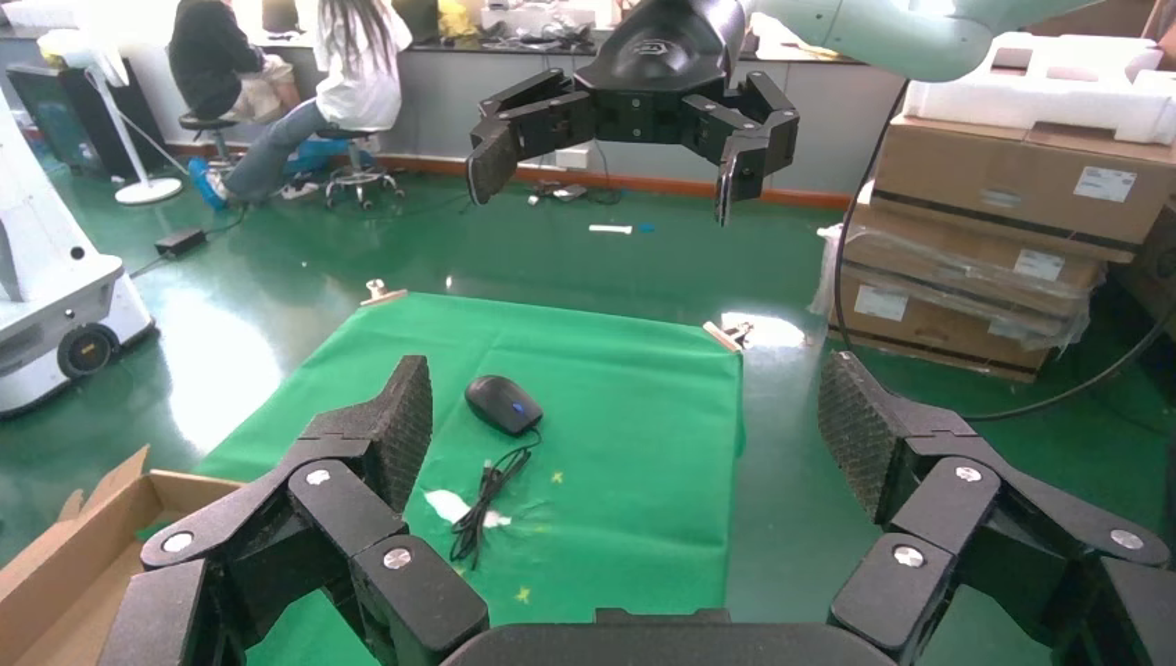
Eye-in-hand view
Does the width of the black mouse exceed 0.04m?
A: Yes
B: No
A: Yes
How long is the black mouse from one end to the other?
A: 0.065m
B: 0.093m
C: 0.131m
B: 0.093m
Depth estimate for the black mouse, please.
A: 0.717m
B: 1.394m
A: 0.717m
